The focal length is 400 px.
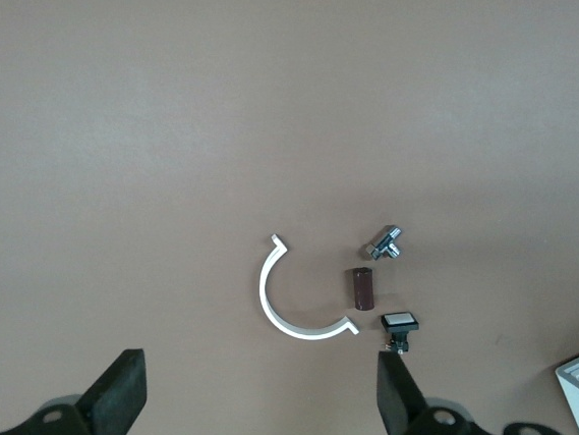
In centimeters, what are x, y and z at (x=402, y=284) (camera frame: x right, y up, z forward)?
(17.9, -10.7, 62.5)

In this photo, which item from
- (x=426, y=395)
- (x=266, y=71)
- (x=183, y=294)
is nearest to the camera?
(x=266, y=71)

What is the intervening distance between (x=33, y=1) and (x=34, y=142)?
0.617ft

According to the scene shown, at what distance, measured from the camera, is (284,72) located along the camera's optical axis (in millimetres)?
568

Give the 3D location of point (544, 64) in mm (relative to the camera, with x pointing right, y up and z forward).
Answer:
(380, 227, 590)

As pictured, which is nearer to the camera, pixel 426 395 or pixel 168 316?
pixel 168 316

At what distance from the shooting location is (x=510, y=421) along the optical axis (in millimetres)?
672

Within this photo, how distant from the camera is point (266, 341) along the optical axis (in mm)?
624

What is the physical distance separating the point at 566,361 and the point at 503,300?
16.4 centimetres

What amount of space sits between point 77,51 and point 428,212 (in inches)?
22.09

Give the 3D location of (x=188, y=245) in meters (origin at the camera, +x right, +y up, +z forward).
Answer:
(-0.152, -0.042, 0.594)

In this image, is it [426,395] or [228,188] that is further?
[426,395]

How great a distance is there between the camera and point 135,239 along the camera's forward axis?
58.8 centimetres

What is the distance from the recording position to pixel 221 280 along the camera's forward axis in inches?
23.83

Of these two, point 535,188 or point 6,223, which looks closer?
point 6,223

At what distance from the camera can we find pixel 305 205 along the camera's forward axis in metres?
0.597

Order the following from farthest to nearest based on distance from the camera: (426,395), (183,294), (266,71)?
(426,395), (183,294), (266,71)

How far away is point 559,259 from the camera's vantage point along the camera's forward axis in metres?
0.636

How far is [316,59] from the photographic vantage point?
1.866 feet

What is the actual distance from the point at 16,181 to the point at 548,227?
2.675 feet

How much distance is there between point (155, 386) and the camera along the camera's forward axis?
2.044ft

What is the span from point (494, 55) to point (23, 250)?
0.755 m

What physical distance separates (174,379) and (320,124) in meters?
0.459
